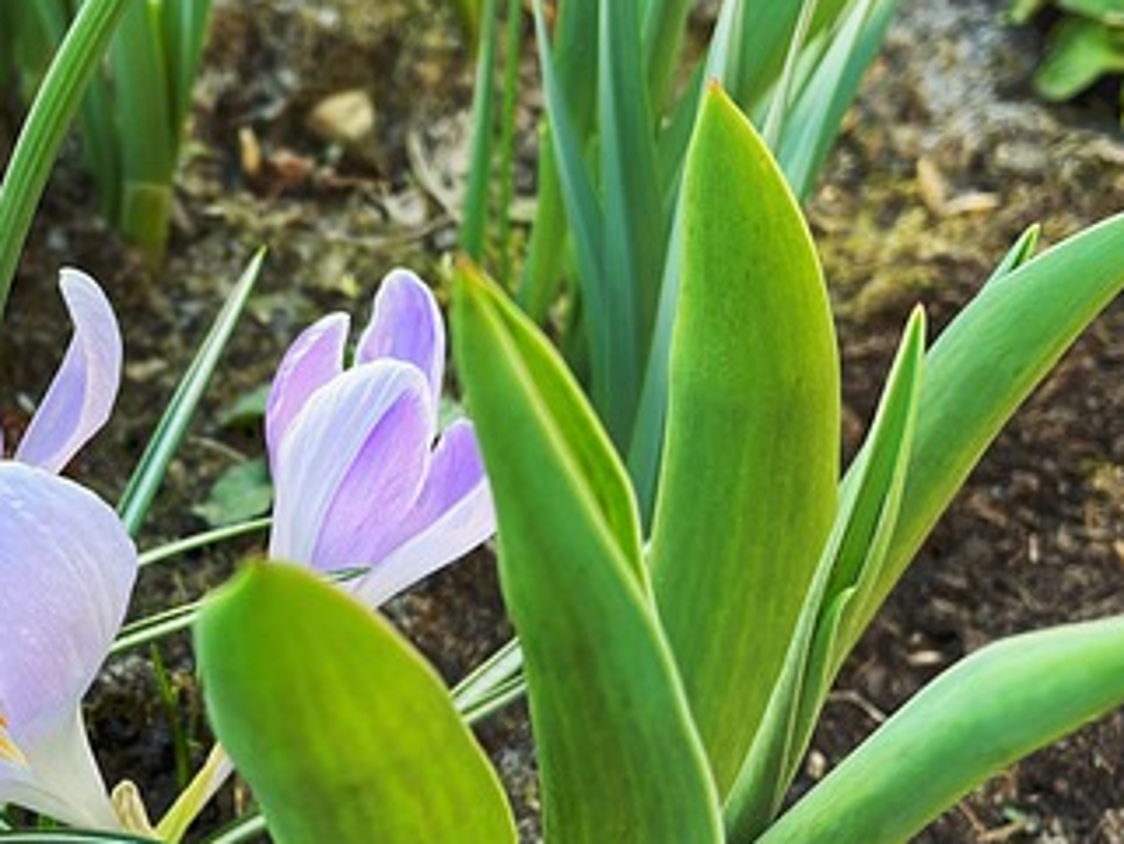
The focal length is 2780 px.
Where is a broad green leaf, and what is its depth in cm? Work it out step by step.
Location: (744, 436)
Edges: (723, 92), (723, 786)
Size in the image = 786 - 92 = 694 px
Physical size ~ 9.2 cm
Distance from the camera = focal length * physical size / size in the image = 2780 * 9.2 / 694 = 36.9 cm
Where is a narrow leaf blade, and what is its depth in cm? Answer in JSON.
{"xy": [954, 758], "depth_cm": 34.6}
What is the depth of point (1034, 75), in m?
0.726
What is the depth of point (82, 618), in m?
0.349
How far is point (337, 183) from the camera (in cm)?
70.3
